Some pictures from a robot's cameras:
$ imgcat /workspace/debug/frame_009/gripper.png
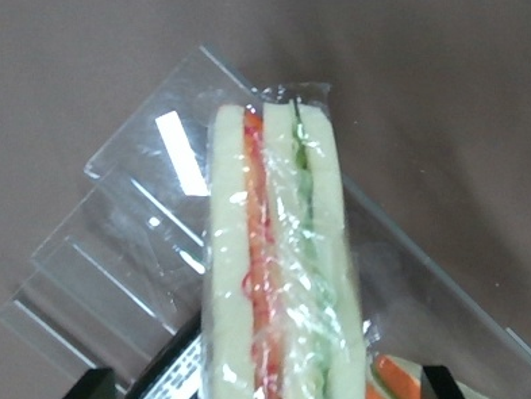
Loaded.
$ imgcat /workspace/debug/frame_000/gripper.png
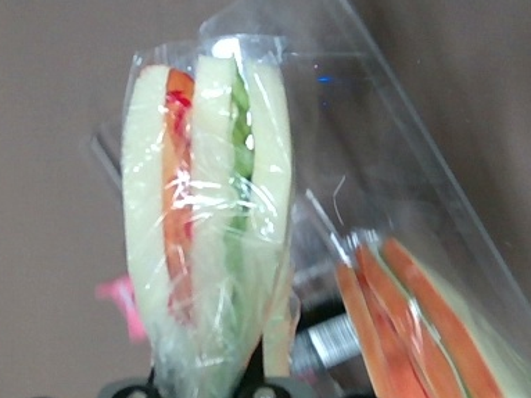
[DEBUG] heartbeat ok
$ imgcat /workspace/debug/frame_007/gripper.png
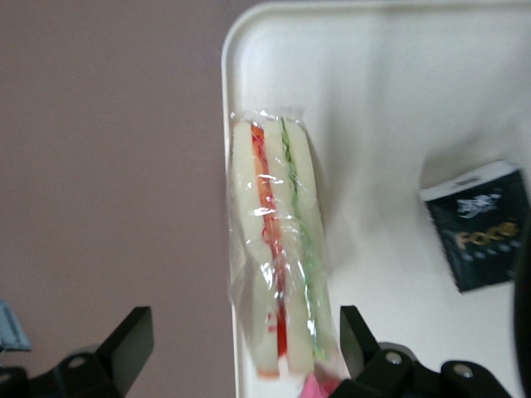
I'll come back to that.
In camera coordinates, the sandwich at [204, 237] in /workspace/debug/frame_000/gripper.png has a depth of 5.5 inches.
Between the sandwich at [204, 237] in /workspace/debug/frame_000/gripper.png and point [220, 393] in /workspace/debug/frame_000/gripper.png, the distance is 1.5 inches.
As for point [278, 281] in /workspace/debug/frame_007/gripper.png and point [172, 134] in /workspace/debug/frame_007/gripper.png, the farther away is point [172, 134] in /workspace/debug/frame_007/gripper.png.
